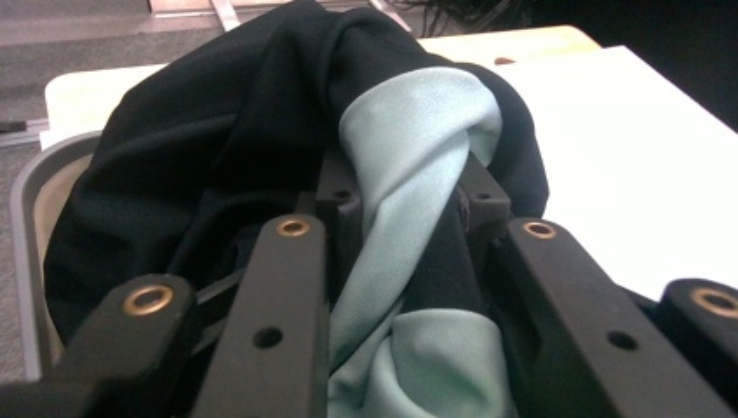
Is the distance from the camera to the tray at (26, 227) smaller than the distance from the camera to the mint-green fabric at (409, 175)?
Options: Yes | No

No

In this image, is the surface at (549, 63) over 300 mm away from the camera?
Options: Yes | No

Yes

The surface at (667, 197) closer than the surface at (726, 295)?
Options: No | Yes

No

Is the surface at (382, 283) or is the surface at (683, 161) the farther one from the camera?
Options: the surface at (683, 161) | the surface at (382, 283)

the surface at (683, 161)

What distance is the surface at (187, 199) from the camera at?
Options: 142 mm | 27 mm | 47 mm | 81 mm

142 mm

